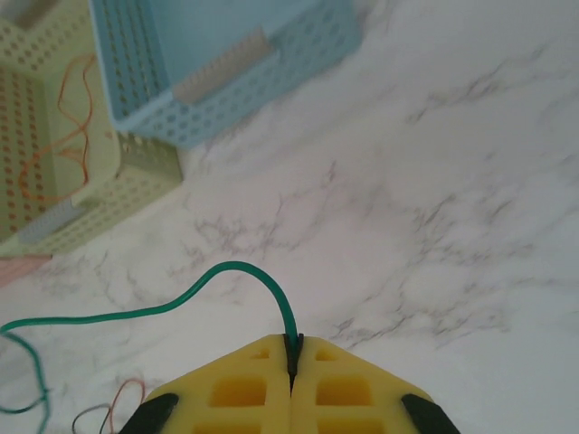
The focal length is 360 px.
| range offset the point at column 206, row 181 behind the point at column 484, row 78 | 10 cm. |
| point-to-point distance the point at column 336, row 54–the point at column 484, row 78 | 11 cm. |
| distance from the point at column 439, row 78 to the point at column 120, row 406 | 41 cm. |
| closest between the point at column 120, row 406 and the point at column 439, row 78 | The point at column 439, row 78. |
| the point at column 336, row 54 distance from viewpoint | 29 cm. |
| range to the point at column 100, row 57 | 30 cm. |
| the point at column 173, row 223 z-depth | 36 cm. |
| Euclidean distance the point at column 173, row 223 to the point at column 100, row 57 | 16 cm. |
